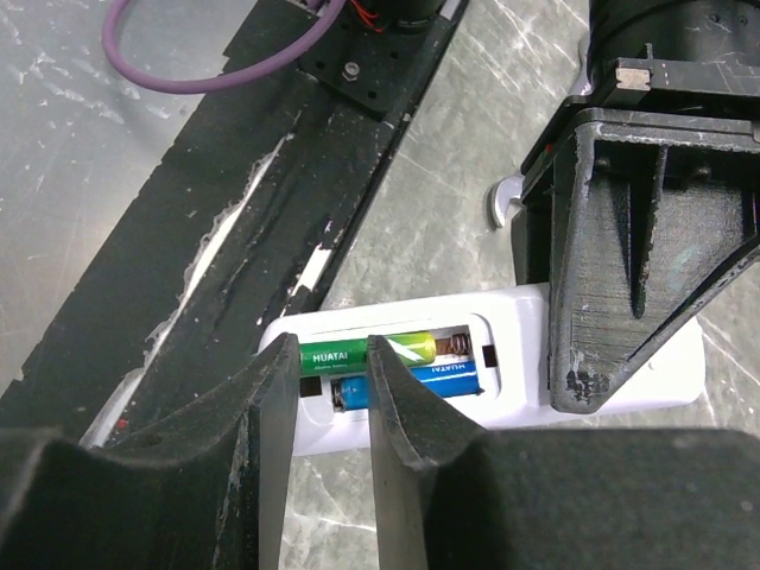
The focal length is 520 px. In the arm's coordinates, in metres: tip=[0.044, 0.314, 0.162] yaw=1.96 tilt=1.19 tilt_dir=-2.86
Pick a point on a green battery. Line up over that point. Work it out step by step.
Green battery: pixel (335, 356)
Where the gripper would land: (325, 350)
Offset right in the image: about 0.003 m
Offset up in the image: about -0.002 m
Image right, in the arm's axes = (cos(yaw), sin(yaw)) = (cos(1.96), sin(1.96)) = (-0.379, 0.925)
Image up, in the arm's axes = (-sin(yaw), cos(yaw)) = (-0.925, -0.379)
Move = offset right * image right + offset up * image up = 0.003 * (-0.379, 0.925) + (-0.002) * (-0.925, -0.379) = (0.001, 0.004) m
Goal = tip + move = (0.044, 0.314) + (0.001, 0.004) = (0.045, 0.318) m
Length of the move = sqrt(0.001^2 + 0.004^2) = 0.004 m
Already lined up (within 0.02 m)? 0.004 < 0.02, so yes
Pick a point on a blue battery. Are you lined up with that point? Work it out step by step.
Blue battery: pixel (450, 380)
Where the gripper would land: (325, 350)
Offset right in the image: about 0.037 m
Offset up in the image: about -0.009 m
Image right, in the arm's axes = (cos(yaw), sin(yaw)) = (cos(1.96), sin(1.96)) = (-0.379, 0.925)
Image up, in the arm's axes = (-sin(yaw), cos(yaw)) = (-0.925, -0.379)
Move = offset right * image right + offset up * image up = 0.037 * (-0.379, 0.925) + (-0.009) * (-0.925, -0.379) = (-0.006, 0.038) m
Goal = tip + move = (0.044, 0.314) + (-0.006, 0.038) = (0.038, 0.352) m
Length of the move = sqrt((-0.006)^2 + 0.038^2) = 0.038 m
Lined up (within 0.02 m)? 0.038 >= 0.02, so no
